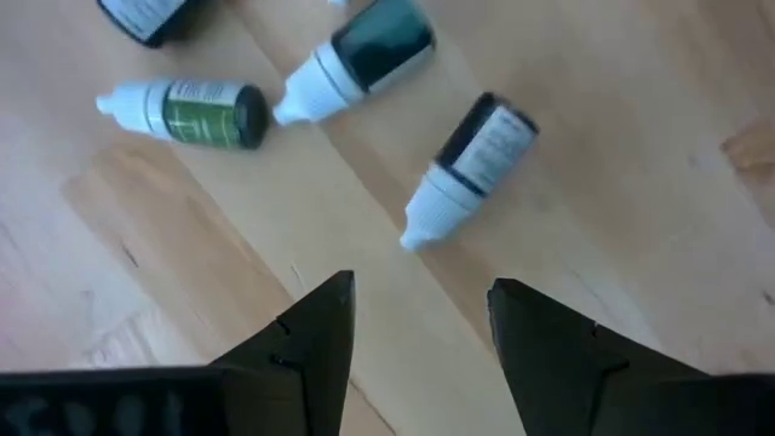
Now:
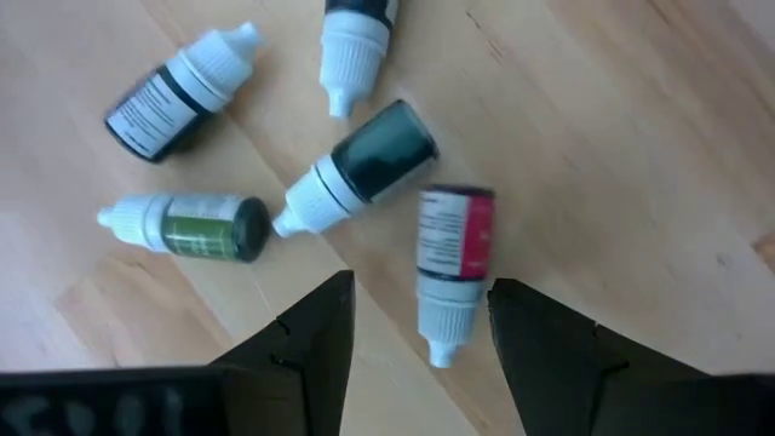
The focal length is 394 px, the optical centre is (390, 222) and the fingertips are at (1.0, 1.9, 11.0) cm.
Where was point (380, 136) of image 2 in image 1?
[380, 21]
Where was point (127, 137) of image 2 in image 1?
[121, 16]
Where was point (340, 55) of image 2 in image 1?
out of view
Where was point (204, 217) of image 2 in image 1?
[205, 101]
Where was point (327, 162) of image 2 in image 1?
[327, 49]
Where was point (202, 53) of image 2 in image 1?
out of view
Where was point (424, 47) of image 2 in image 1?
out of view
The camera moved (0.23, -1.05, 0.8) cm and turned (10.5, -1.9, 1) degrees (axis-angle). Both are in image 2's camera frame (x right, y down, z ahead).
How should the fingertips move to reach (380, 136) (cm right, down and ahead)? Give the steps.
In image 1: (380, 21)
Lens distortion: small
With the camera's turn undone = (380, 21) rotated by (-10.5, 1.9, -1) degrees = (391, 105)
Shift in y = 105 - 136 = -31 px
Pixels from centre = 105 - 222 = -117 px
Depth = (focal length × move down - pixels from centre × move ahead) / shift = (394 × (-1.05) - (-117) × 0.8) / (-31) = (-413.7 - (-93.6)) / (-31) = -320.1 / (-31) = 10.3 cm
Right of the camera = (x - centre x) × depth / focal length = (380 - 390) × 10.3 / 394 = -0.3 cm
Down from the camera = (y - centre y) × depth / focal length = (136 - 222) × 10.3 / 394 = -2.2 cm
From the fingertips = (right, down, depth) - fingertips = (-0.3, -2.2, 10.3) - (1.0, 1.9, 11.0) = (-1.3, -4.1, -0.7) cm
Would the fingertips close on that exact spot? no
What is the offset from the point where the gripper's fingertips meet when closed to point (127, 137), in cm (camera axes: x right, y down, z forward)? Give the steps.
In image 1: (121, 16)
Lens distortion: small
With the camera's turn undone = (121, 16) rotated by (-10.5, 1.9, -1) degrees = (155, 108)
Shift in y = 108 - 137 = -29 px
Pixels from centre = 108 - 222 = -114 px
Depth = (focal length × move down - pixels from centre × move ahead) / shift = (394 × (-1.05) - (-114) × 0.8) / (-29) = (-413.7 - (-91.2)) / (-29) = -322.5 / (-29) = 11.1 cm
Right of the camera = (x - centre x) × depth / focal length = (127 - 390) × 11.1 / 394 = -7.4 cm
Down from the camera = (y - centre y) × depth / focal length = (137 - 222) × 11.1 / 394 = -2.4 cm
From the fingertips = (right, down, depth) - fingertips = (-7.4, -2.4, 11.1) - (1.0, 1.9, 11.0) = (-8.4, -4.3, 0.1) cm
Would the fingertips close on that exact spot? no
